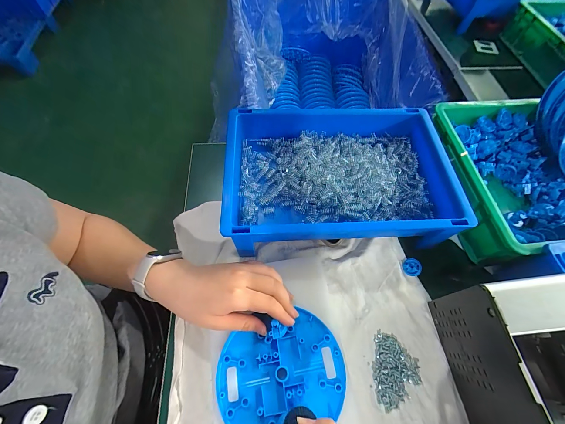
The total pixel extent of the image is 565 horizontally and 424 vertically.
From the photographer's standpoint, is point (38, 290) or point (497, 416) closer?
point (38, 290)

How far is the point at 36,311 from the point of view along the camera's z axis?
194 millimetres

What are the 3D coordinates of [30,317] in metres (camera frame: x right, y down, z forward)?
(-0.187, 0.078, 0.187)

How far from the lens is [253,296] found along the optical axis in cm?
26.3

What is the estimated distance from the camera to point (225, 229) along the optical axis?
0.283 meters

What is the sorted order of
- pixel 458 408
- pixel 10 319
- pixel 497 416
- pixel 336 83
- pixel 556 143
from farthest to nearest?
pixel 336 83, pixel 556 143, pixel 458 408, pixel 497 416, pixel 10 319

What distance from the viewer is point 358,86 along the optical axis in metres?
0.918

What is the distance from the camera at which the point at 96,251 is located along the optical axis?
1.014ft

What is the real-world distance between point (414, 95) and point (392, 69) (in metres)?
0.130

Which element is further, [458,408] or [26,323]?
[458,408]

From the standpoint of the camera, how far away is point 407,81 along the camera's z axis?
0.714m

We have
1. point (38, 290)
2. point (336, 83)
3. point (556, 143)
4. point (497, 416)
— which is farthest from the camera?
point (336, 83)

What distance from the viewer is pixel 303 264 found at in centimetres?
33.1

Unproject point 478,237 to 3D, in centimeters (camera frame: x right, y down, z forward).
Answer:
(28.6, 3.7, 35.7)

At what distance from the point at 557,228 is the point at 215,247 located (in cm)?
51.0

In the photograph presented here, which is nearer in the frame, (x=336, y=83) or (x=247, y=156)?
(x=247, y=156)

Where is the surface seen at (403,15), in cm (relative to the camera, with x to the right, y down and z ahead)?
(35.4, -57.4, 71.0)

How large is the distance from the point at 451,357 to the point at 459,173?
0.832 feet

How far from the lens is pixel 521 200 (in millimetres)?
419

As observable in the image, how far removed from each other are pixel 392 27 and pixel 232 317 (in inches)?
36.25

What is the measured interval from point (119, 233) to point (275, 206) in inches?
8.40

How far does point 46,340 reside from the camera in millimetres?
196

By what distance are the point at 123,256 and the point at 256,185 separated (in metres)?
0.192
